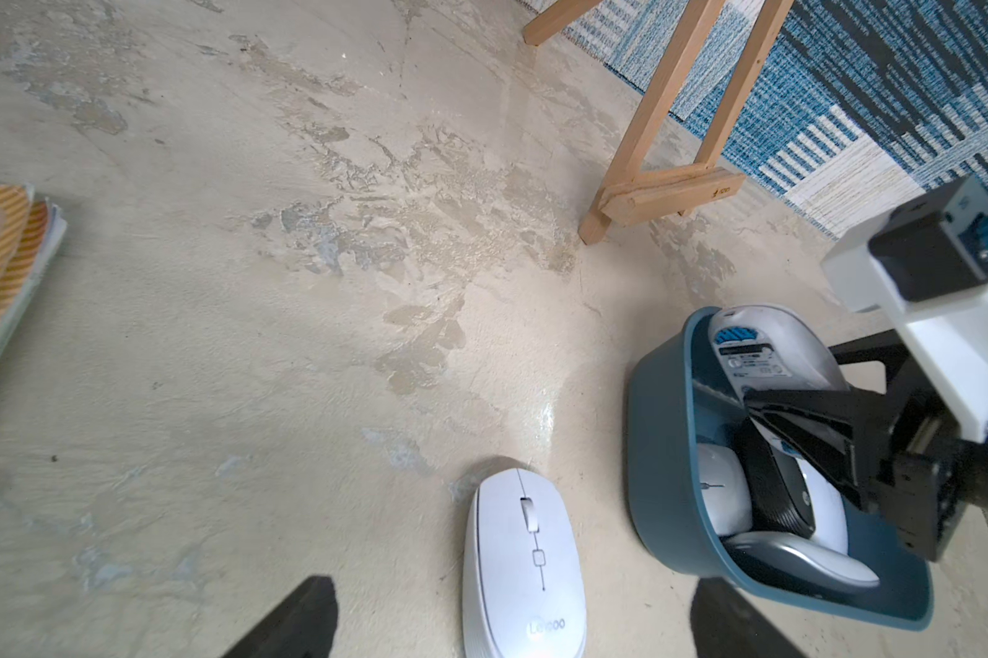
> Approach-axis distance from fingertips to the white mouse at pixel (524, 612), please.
52 millimeters
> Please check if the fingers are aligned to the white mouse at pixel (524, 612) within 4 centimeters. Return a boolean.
false
